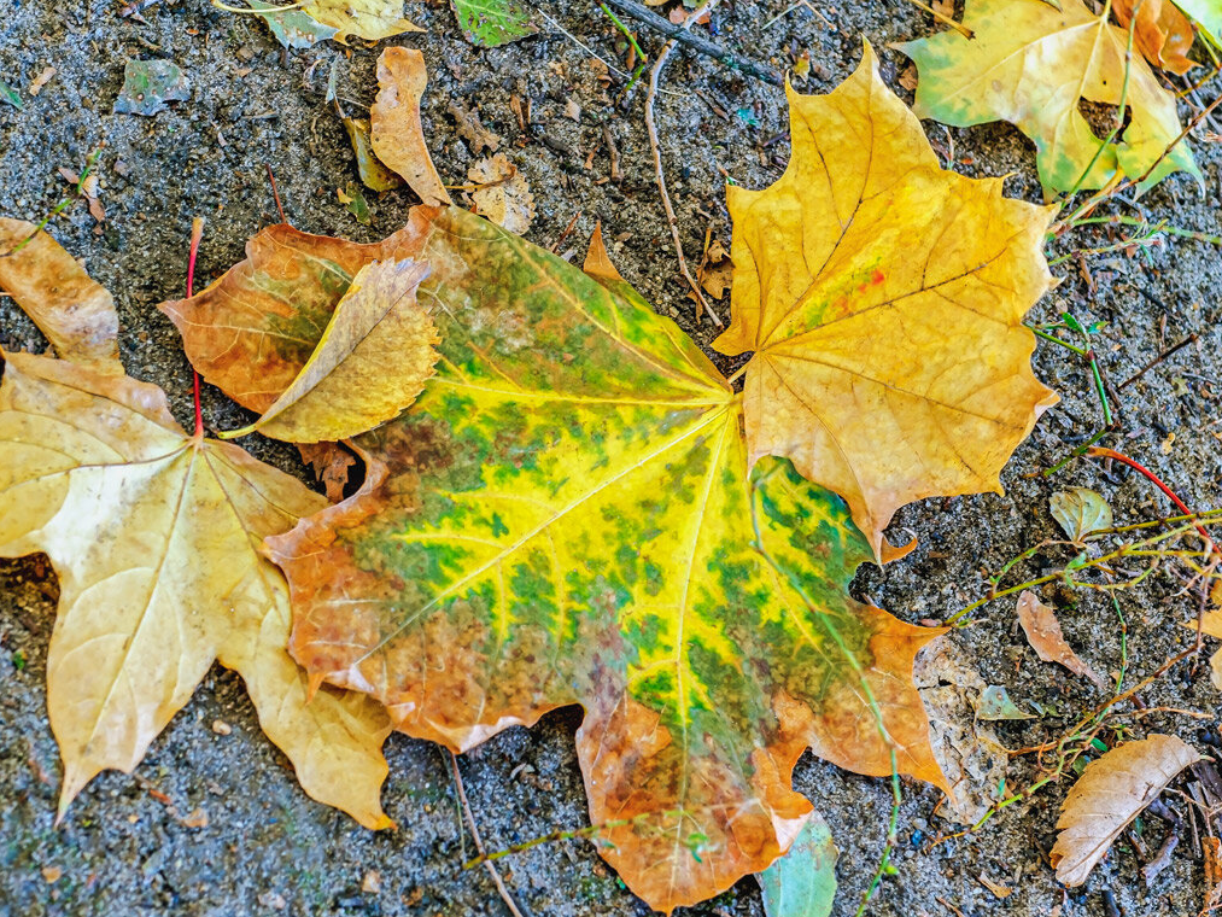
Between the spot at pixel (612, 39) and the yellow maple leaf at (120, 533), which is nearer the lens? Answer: yellow maple leaf at (120, 533)
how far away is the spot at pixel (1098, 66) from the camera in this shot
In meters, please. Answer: 0.313
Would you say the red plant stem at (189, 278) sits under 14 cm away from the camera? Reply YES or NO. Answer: NO.
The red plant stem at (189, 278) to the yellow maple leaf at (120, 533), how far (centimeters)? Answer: 5.9
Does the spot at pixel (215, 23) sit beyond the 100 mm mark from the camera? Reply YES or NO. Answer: YES.
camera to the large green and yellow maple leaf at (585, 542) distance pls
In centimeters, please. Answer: 25.1
